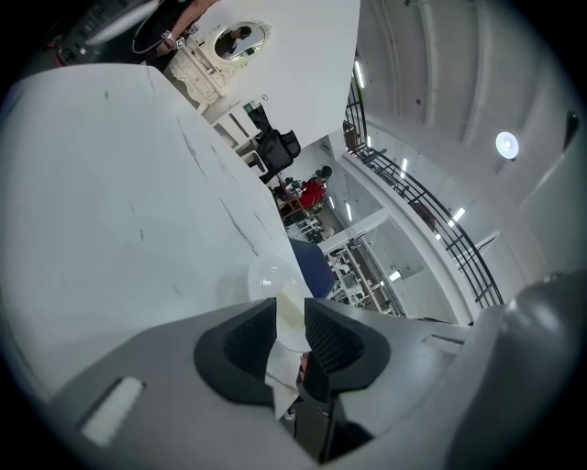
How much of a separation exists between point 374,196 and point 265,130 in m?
2.80

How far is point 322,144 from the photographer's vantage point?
14.615 ft

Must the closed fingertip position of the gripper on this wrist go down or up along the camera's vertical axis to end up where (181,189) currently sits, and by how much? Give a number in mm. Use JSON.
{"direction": "up", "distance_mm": 112}

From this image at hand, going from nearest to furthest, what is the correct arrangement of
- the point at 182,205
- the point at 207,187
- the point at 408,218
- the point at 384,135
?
the point at 182,205 → the point at 207,187 → the point at 408,218 → the point at 384,135

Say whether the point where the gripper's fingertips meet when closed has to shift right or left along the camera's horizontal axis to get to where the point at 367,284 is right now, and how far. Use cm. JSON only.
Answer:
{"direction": "right", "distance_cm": 149.1}

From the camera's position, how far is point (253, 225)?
12.40 inches

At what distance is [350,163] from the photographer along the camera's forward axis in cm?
364.8

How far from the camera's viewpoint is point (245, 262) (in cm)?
21.4

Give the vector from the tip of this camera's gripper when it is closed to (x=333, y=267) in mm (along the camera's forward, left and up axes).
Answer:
(2841, -874, -718)

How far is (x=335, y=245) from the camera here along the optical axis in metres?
2.85

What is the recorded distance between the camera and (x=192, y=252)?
13.1cm

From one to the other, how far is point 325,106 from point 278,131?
1030mm

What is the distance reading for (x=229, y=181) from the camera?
1.019 ft

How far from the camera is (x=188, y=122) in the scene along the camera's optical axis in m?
0.23

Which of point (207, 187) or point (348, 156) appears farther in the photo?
point (348, 156)

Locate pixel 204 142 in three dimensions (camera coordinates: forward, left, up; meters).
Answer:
(0.275, 0.219, 0.224)

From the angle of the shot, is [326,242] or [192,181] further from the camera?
[326,242]

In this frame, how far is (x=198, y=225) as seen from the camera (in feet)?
0.52

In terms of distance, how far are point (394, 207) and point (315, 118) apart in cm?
239.8

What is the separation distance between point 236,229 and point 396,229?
3353mm

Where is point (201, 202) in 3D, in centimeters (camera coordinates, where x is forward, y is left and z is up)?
(18.3, 13.7, 4.5)

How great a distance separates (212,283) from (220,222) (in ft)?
0.34

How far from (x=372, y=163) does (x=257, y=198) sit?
4.66m

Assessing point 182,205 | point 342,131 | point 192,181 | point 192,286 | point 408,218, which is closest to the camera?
point 192,286

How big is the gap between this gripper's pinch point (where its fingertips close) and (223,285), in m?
0.10

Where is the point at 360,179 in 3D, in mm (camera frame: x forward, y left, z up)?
(3296, -1764, 1394)
